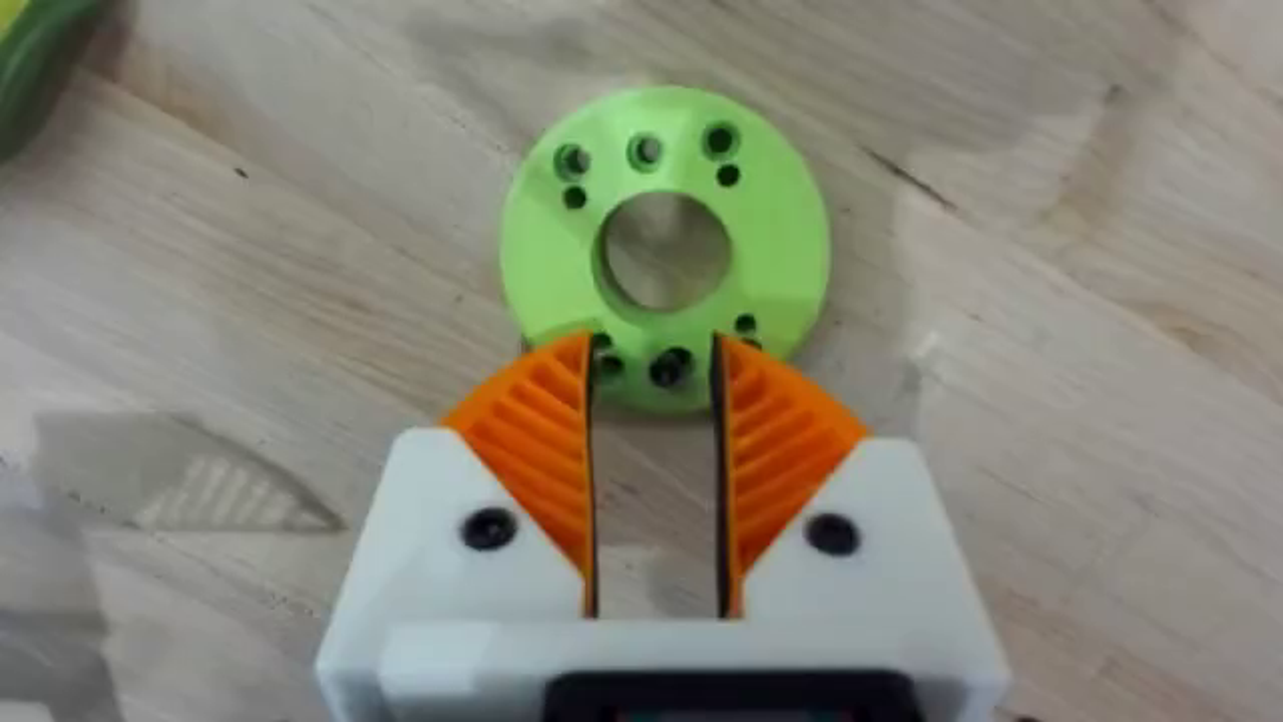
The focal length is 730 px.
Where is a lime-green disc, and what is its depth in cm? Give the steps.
Position in the image: (656, 139)
Edge pixels: (523, 333), (802, 158)
Apparent size = sqrt((802 - 523)^2 + (333 - 158)^2) = 329 px
Real size ≈ 9.0 cm
Depth = focal length * real size / apparent size = 730 * 9.0 / 329 = 20.0 cm
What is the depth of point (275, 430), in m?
0.242
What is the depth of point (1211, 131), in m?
0.202
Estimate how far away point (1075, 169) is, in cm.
20.7
